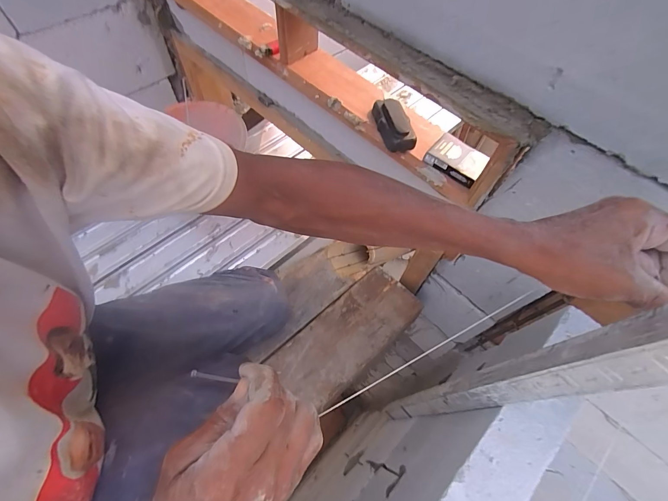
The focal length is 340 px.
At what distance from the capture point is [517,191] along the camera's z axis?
1.502 ft

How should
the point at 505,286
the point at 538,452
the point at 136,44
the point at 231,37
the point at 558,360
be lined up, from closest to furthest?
the point at 558,360 < the point at 538,452 < the point at 505,286 < the point at 231,37 < the point at 136,44

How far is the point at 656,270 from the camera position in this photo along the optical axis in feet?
0.905

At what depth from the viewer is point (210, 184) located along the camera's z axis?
27.6 cm

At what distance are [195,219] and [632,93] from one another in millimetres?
841

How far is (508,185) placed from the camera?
0.458m

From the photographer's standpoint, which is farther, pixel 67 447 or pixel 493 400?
pixel 493 400

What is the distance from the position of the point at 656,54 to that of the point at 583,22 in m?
0.064

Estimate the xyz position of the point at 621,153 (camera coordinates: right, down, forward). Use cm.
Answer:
(29.2, -9.9, 34.0)

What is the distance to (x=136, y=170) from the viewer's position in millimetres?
240

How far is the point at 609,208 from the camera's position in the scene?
26.8 centimetres

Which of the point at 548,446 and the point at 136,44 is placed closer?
the point at 548,446

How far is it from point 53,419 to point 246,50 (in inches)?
26.57

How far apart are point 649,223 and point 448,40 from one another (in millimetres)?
285

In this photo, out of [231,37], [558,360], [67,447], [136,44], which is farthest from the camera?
[136,44]

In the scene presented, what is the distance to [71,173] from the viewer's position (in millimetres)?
216

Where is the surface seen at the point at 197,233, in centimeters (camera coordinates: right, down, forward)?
(-34.8, -4.2, 85.2)

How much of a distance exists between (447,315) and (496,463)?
0.395 metres

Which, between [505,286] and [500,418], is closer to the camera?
[500,418]

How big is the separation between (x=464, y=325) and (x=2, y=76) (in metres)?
0.775

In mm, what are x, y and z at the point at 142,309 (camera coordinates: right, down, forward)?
(-304, 94, 531)

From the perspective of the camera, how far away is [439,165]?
519 millimetres

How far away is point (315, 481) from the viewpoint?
1558mm
